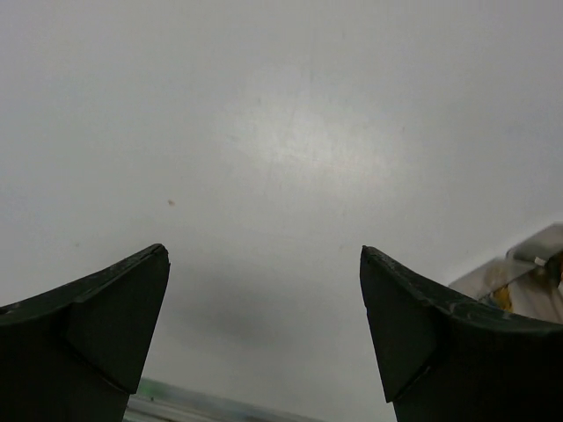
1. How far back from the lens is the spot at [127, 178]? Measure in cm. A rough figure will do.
39
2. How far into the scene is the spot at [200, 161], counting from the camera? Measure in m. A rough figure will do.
0.39
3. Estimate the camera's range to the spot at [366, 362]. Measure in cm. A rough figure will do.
40
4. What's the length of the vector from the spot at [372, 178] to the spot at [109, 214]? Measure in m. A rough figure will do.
0.30
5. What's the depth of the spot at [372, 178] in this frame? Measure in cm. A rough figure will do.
39
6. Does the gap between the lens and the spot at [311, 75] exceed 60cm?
no
